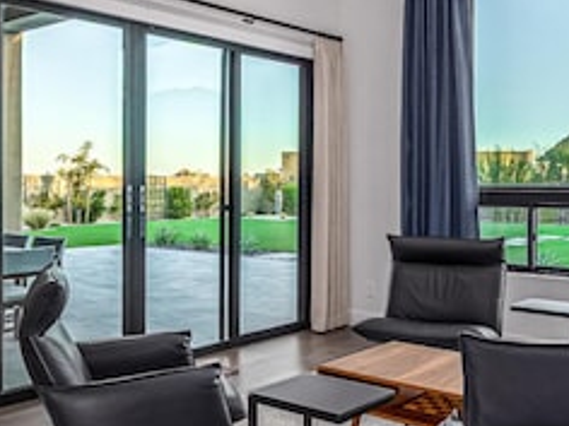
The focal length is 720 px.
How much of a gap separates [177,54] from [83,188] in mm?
1148

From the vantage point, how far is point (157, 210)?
4.84 meters

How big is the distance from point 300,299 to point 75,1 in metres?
2.84

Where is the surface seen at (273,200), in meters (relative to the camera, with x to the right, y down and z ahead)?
(-0.06, -0.10, 5.65)

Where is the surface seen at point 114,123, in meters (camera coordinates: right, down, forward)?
(-1.02, -0.56, 4.58)

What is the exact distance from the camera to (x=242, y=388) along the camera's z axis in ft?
14.0

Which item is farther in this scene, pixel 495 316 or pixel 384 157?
pixel 384 157

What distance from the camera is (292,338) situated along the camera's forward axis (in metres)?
5.61

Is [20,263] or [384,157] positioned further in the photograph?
[384,157]

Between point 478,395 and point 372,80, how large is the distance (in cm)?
469

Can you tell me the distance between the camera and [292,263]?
586 cm

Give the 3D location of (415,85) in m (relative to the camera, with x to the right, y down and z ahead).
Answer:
(1.02, -0.98, 5.38)

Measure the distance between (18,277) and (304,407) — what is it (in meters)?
2.51

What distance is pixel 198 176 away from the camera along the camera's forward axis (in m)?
5.13

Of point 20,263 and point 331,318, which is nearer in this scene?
point 20,263

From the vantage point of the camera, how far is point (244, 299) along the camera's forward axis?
5.46m

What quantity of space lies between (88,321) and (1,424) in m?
0.89

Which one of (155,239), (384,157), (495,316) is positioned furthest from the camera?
(384,157)

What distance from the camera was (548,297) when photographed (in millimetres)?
4933

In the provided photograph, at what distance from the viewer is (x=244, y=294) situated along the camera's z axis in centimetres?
546

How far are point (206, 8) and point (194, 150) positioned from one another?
96 cm

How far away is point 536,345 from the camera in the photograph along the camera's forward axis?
140 cm

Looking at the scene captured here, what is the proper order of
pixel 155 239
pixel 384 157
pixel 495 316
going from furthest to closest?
1. pixel 384 157
2. pixel 155 239
3. pixel 495 316
